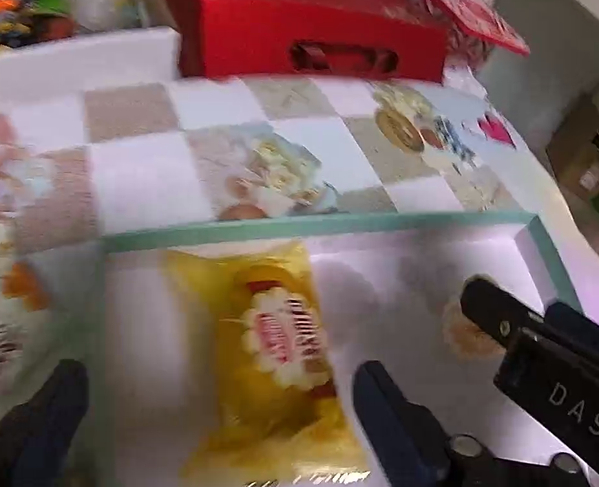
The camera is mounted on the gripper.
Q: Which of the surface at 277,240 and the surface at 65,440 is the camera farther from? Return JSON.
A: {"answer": "surface at 277,240"}
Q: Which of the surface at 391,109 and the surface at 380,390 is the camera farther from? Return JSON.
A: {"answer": "surface at 391,109"}
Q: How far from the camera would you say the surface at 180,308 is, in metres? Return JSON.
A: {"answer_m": 0.182}
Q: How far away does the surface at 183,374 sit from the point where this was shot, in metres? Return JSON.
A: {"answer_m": 0.166}
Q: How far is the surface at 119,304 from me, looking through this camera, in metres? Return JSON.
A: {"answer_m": 0.173}
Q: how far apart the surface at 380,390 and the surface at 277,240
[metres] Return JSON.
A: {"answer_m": 0.112}
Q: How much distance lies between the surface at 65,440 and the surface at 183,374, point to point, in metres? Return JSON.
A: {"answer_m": 0.089}
